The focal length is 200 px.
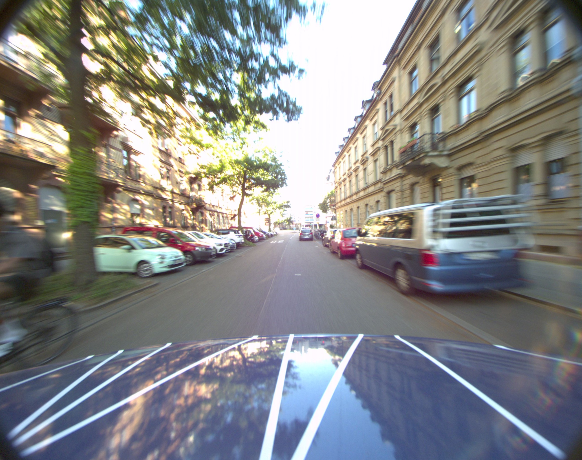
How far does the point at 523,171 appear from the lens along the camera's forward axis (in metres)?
7.25

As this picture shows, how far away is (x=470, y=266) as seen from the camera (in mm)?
3496

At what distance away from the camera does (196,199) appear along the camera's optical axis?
24.0 m

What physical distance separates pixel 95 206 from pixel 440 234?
25.2 feet

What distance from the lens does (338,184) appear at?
3359cm

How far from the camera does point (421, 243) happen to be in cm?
374

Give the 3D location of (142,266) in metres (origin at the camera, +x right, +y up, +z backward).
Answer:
(-5.05, -1.15, -6.90)

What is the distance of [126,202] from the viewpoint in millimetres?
14779

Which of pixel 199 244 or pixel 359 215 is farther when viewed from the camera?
pixel 359 215

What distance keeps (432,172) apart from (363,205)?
1141 cm

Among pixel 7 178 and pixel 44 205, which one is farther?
pixel 44 205

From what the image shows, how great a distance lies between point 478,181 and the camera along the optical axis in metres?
8.52

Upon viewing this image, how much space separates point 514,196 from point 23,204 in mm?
20103

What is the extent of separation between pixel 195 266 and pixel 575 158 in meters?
13.7

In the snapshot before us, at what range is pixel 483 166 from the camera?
27.0ft

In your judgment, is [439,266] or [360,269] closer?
[439,266]

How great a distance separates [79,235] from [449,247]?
7.89 meters

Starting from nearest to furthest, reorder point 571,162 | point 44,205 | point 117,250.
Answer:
point 571,162 < point 117,250 < point 44,205

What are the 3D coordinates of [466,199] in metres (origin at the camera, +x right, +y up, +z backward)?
(8.20, 1.56, -9.62)

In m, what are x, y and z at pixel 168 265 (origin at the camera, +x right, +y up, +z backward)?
(-4.40, -1.19, -7.31)

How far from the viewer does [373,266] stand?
19.3ft

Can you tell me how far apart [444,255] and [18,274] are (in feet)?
17.8

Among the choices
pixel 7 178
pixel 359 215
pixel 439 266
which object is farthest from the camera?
pixel 359 215
